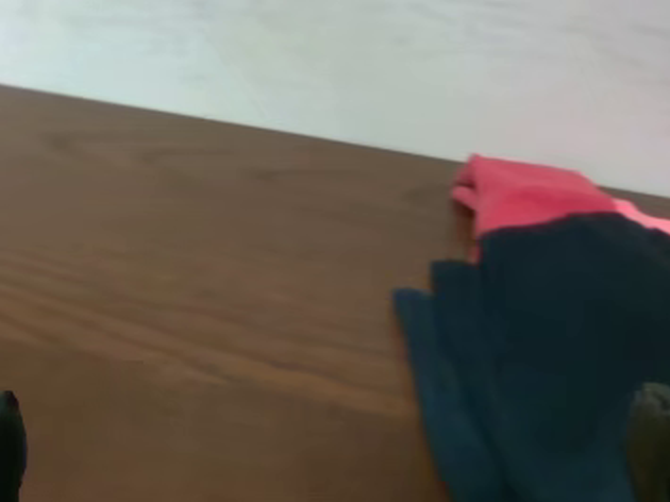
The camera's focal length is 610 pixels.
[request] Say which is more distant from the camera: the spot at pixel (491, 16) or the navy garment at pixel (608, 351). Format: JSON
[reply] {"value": "spot at pixel (491, 16)"}
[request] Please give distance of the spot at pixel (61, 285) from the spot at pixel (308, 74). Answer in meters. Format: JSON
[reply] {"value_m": 0.304}
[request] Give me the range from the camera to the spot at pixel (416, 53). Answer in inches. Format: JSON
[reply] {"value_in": 21.3}
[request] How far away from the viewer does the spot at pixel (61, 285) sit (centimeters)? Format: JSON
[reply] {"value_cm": 37.9}
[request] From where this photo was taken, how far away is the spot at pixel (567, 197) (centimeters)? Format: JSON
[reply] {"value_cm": 45.7}
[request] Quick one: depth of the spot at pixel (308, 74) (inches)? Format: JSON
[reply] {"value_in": 22.3}
